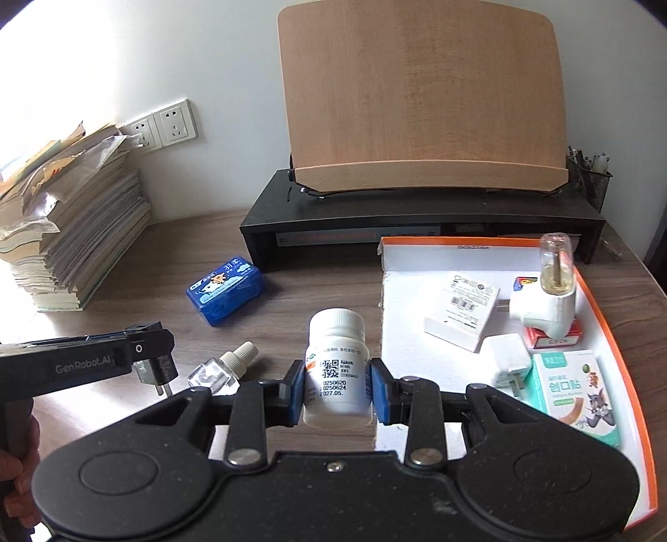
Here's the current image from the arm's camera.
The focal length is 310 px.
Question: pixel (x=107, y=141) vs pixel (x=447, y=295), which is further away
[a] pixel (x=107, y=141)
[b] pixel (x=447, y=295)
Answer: [a]

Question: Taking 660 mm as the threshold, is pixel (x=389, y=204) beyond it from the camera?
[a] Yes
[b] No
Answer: [b]

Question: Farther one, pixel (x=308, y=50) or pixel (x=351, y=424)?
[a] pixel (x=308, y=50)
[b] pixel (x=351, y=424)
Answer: [a]

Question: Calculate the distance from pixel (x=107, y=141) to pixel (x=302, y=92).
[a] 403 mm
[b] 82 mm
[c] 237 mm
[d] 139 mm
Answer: [a]

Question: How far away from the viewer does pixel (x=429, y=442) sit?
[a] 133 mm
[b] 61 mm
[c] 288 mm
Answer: [b]

